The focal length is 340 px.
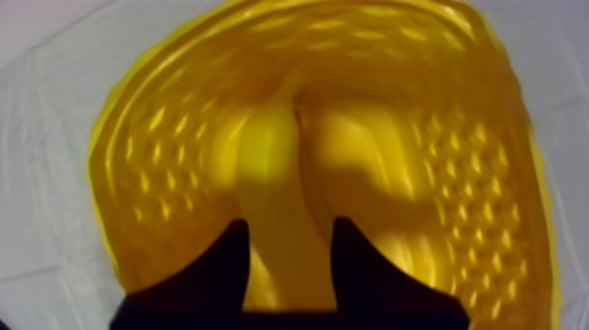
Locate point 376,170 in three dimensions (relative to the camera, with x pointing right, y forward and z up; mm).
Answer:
(46, 213, -3)

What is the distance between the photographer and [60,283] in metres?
0.222

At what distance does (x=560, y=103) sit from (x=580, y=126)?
3.1cm

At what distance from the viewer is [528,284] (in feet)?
0.439

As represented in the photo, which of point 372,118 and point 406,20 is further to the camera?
point 372,118

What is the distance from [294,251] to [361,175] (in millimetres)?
64

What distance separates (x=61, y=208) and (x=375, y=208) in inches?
9.54

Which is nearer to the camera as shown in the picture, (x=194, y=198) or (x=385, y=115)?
(x=194, y=198)

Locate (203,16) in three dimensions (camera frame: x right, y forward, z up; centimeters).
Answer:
(-3.9, 11.8, 5.8)

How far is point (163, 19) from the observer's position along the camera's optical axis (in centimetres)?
22.7

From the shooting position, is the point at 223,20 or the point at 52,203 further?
the point at 52,203

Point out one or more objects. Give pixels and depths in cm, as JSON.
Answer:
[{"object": "basket", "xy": [158, 166], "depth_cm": 16.1}, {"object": "banana", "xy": [279, 180], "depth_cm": 21.2}]

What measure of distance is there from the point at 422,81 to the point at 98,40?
0.243m

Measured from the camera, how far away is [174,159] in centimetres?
17.4

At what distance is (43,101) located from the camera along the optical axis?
0.226m

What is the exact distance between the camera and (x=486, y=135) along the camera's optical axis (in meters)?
0.153

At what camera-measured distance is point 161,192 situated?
161 mm

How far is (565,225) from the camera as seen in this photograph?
0.721 feet
